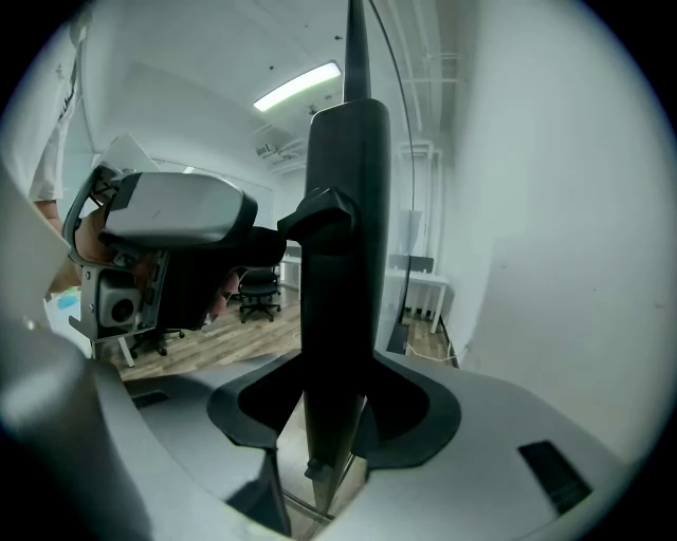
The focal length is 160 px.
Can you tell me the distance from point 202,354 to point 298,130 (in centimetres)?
407.2

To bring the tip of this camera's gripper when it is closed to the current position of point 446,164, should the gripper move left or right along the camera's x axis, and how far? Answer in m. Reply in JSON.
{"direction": "right", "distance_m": 1.880}

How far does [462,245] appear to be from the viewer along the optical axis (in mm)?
1737

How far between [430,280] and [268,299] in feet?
8.871

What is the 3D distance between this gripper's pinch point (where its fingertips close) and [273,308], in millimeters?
2707

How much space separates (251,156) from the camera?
2763mm

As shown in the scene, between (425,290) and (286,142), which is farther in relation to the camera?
(286,142)

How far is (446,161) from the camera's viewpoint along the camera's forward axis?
83.94 inches

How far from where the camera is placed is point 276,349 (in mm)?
1532

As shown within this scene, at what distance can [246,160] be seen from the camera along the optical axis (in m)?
2.700

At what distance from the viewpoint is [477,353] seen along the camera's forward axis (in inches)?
34.88

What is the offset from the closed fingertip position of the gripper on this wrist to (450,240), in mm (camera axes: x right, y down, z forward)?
(1822, -508, 2152)

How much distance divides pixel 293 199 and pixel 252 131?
5.999 feet

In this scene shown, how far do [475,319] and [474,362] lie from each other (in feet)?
1.233

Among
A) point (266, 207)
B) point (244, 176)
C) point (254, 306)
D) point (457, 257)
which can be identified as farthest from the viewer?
point (266, 207)

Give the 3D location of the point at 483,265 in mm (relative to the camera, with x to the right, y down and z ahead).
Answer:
(1277, -24, 1111)

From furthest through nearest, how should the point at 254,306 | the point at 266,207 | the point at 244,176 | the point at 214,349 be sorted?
1. the point at 266,207
2. the point at 244,176
3. the point at 254,306
4. the point at 214,349

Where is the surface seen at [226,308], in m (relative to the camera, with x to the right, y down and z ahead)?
(-1.798, 0.643, 2.254)

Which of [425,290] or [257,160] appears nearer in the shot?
[425,290]

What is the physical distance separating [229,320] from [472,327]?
2815mm

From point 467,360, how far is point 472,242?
1.201 metres

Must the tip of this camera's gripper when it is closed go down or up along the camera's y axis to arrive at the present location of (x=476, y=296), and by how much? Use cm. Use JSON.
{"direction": "down", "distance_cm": 20.0}

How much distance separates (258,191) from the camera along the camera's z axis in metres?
3.126

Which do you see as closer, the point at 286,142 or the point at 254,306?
the point at 254,306

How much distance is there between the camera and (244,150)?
2.597 m

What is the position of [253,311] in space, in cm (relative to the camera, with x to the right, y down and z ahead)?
(-126.4, 64.1, 219.0)

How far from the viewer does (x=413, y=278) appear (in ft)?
6.640
